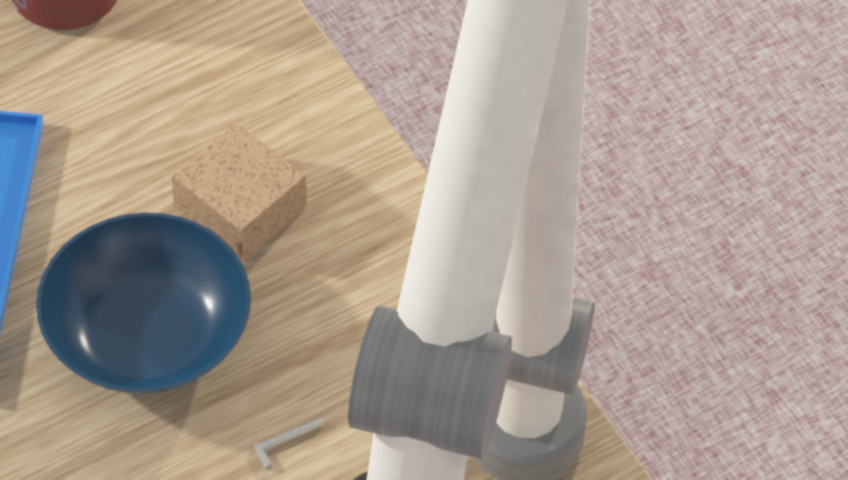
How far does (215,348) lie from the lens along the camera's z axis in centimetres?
207.6

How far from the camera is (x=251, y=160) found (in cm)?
213.5

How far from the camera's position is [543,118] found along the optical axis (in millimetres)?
1665

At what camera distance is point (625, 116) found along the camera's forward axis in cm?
298.1

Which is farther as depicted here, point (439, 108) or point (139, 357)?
point (439, 108)

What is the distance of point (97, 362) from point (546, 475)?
0.308 m

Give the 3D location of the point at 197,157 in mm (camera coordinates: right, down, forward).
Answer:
(-154, -56, 2136)

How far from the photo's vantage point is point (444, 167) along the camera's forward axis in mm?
1473

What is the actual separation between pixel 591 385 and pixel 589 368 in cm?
1.8

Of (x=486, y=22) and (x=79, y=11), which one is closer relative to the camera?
(x=486, y=22)

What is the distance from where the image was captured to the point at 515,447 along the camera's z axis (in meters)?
2.014

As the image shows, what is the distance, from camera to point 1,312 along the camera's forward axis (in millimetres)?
2093

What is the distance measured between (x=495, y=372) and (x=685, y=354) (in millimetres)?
1386

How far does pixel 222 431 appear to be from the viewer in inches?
81.00

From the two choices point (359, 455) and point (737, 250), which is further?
point (737, 250)

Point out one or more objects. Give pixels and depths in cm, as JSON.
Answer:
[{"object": "box", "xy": [240, 190], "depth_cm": 212.1}, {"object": "bowl", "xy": [143, 302], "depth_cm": 210.9}]

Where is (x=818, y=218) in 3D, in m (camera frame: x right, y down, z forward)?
(0.368, -0.020, 2.918)

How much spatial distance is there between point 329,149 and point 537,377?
31.9cm
